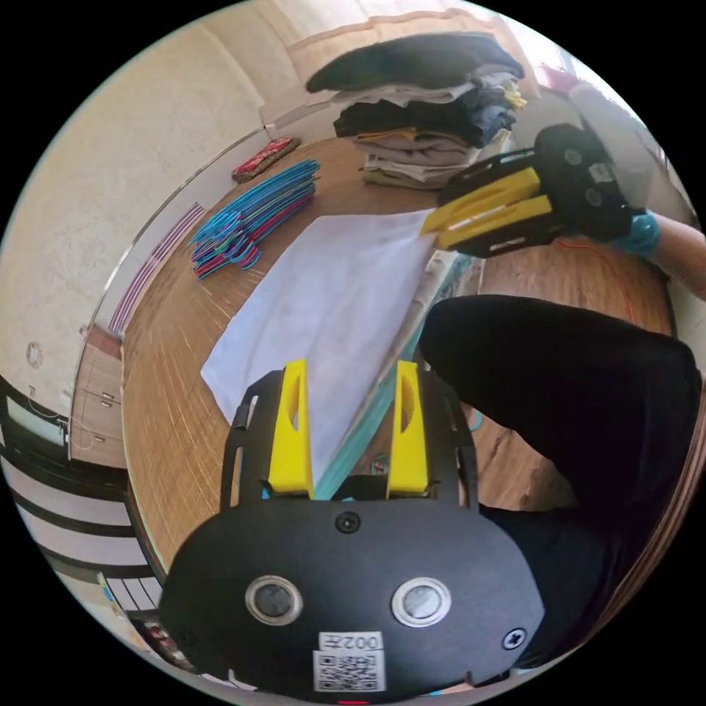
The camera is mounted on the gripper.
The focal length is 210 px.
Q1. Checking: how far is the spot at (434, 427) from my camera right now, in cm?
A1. That's 7.9 cm.

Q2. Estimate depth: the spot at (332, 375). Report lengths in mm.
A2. Its depth is about 252 mm.

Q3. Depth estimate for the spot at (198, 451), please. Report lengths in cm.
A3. It's about 32.9 cm away.

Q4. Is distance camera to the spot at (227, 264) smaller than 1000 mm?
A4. Yes

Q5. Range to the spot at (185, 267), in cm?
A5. It's 84.6 cm away.

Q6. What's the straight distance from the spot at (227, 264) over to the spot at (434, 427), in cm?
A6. About 77.2 cm.

